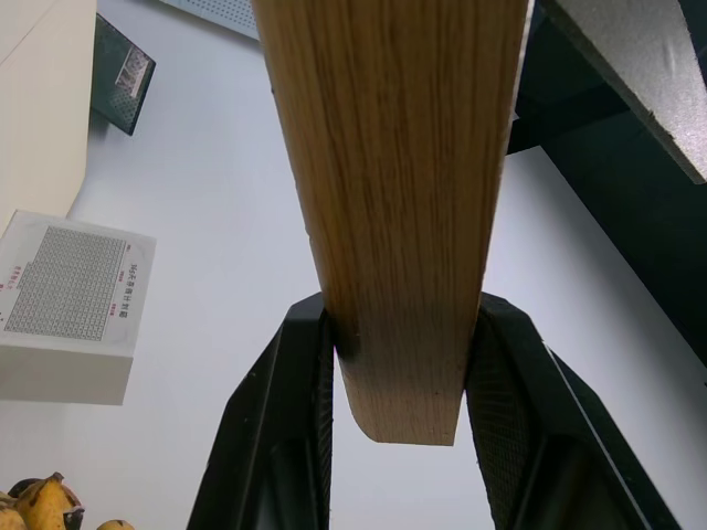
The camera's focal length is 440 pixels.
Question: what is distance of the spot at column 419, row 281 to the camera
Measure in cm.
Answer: 7.0 centimeters

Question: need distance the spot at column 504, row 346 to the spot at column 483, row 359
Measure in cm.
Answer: 0.9 centimeters

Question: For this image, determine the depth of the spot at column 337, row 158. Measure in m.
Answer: 0.061 meters

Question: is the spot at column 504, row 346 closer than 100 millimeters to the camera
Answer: yes

